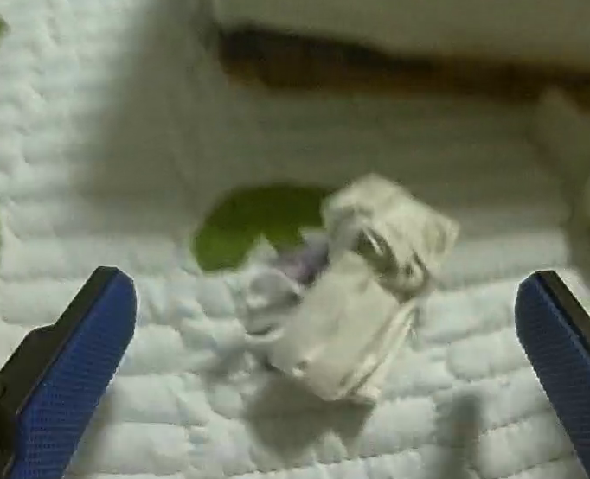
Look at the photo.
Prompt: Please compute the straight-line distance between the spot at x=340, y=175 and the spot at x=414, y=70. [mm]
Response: 45 mm

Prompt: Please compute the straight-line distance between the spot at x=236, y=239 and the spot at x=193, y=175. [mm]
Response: 27 mm

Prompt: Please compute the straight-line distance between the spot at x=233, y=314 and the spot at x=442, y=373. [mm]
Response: 59 mm

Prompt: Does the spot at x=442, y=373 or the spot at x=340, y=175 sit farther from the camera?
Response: the spot at x=340, y=175

